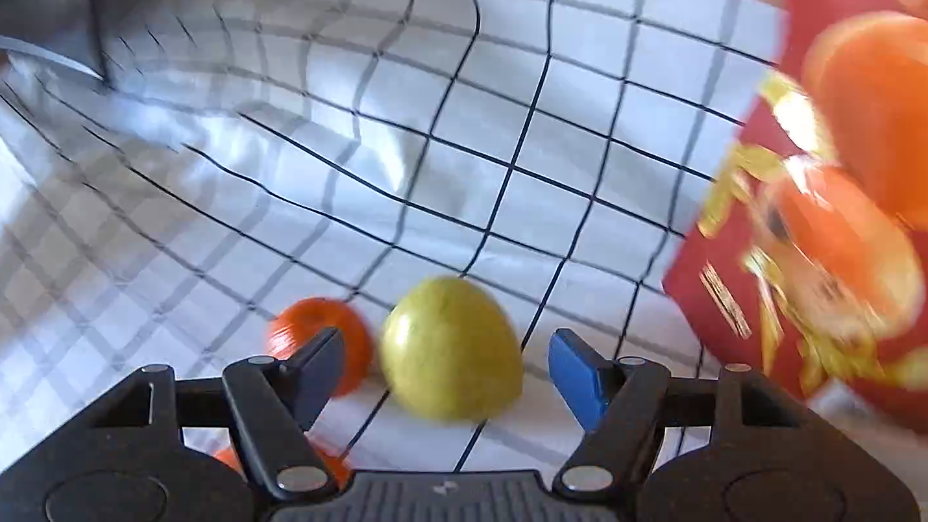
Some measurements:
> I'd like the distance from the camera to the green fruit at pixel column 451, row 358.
0.176 m
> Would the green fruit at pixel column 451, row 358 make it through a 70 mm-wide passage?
yes
